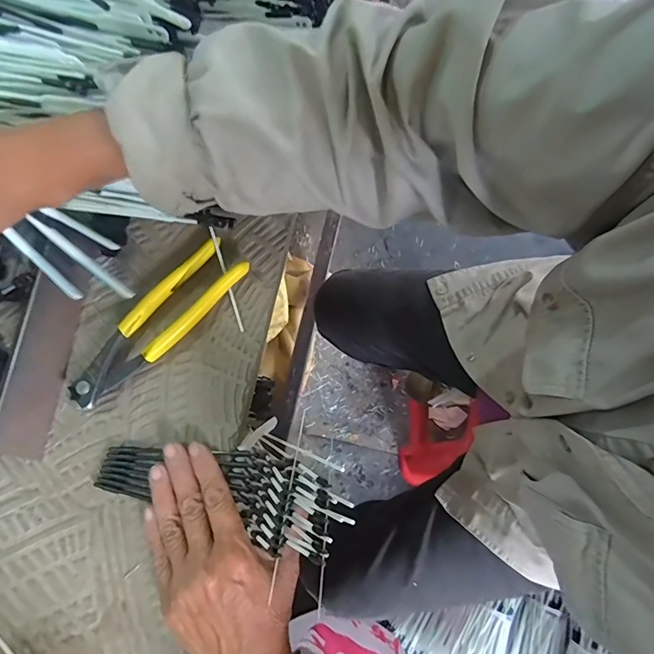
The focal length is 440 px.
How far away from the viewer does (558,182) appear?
9.13 inches

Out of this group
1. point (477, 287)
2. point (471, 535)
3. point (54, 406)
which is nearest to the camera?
point (54, 406)

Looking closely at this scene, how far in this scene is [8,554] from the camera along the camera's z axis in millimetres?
320

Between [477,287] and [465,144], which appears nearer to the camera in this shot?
[465,144]

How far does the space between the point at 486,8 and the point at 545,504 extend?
305mm

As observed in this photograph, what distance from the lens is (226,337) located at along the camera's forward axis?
1.149 ft

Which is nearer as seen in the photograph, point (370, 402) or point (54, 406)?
point (54, 406)

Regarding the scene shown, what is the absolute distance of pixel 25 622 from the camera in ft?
1.014

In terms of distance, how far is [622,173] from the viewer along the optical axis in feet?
0.677

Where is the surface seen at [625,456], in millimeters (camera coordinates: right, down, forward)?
(156, 67, 229)

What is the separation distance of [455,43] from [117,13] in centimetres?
23.4

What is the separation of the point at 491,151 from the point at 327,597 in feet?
1.619

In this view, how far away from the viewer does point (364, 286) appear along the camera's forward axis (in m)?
0.621

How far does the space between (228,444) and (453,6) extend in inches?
11.91

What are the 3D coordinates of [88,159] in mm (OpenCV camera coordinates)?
(-126, -88, 233)

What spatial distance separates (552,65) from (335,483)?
3.351 ft

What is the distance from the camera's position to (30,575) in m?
0.317

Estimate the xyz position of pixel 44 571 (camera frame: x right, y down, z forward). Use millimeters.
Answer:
(-203, 175, 316)

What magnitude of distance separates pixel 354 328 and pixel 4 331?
16.27 inches

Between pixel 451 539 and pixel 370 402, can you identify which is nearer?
pixel 451 539

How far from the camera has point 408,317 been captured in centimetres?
59.5

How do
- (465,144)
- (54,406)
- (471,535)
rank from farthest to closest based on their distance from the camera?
1. (471,535)
2. (54,406)
3. (465,144)

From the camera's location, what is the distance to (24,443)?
0.326 metres
